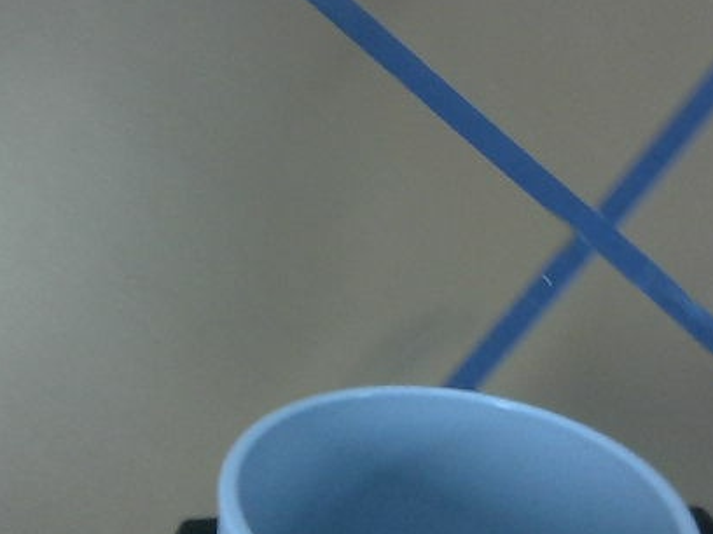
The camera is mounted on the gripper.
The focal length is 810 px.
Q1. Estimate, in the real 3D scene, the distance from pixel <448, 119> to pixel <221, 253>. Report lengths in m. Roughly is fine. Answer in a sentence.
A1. As the crow flies, pixel <448, 119> to pixel <221, 253> is 0.09 m.

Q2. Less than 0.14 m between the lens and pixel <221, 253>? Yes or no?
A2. no

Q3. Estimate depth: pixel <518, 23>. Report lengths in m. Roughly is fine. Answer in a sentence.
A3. From the lens, pixel <518, 23> is about 0.26 m away.

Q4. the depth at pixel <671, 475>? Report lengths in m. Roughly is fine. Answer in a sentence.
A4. From the lens, pixel <671, 475> is about 0.27 m away.

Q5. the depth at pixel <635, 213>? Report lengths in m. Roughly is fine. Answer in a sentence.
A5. Seen from the camera, pixel <635, 213> lies at a depth of 0.27 m.

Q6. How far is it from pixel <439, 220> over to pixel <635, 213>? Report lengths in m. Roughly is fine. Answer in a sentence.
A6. The real-world distance between pixel <439, 220> and pixel <635, 213> is approximately 0.07 m.

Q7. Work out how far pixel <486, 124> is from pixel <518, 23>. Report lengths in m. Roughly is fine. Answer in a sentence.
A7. Taking depth into account, pixel <486, 124> and pixel <518, 23> are 0.03 m apart.

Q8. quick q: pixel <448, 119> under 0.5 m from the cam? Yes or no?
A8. yes

